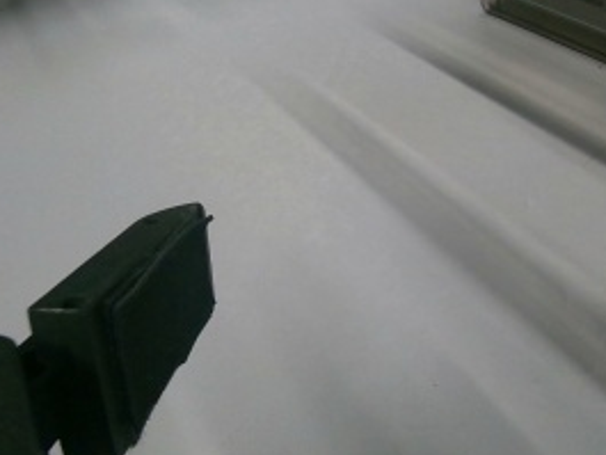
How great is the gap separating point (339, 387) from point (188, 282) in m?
0.071

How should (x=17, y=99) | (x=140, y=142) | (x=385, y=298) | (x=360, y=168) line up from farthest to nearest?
1. (x=17, y=99)
2. (x=140, y=142)
3. (x=360, y=168)
4. (x=385, y=298)

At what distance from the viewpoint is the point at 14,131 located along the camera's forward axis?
268 mm

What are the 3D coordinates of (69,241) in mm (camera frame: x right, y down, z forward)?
(-89, 5, 207)

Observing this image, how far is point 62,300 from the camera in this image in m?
0.070

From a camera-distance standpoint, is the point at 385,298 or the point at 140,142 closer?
the point at 385,298

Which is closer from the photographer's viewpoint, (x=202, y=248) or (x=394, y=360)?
(x=202, y=248)

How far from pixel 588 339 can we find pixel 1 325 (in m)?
0.191

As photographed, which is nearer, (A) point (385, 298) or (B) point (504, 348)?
(B) point (504, 348)

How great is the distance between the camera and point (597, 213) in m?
0.158

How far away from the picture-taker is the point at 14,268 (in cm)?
20.4

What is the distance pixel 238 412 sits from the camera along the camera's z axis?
14.6 cm

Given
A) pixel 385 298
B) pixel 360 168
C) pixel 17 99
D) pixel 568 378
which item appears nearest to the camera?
pixel 568 378

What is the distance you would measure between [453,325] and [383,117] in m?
0.105

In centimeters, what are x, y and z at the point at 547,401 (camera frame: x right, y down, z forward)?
(6.5, 4.7, 12.6)

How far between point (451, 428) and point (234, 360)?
0.220ft

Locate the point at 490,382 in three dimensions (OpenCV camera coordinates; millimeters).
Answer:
(52, 43, 133)

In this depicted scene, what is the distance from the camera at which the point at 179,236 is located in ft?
0.288

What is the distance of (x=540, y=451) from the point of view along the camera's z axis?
11.9 cm

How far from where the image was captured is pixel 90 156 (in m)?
0.242

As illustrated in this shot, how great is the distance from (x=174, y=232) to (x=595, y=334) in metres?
0.119

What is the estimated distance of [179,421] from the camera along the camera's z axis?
0.486ft

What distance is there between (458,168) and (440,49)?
8.6cm
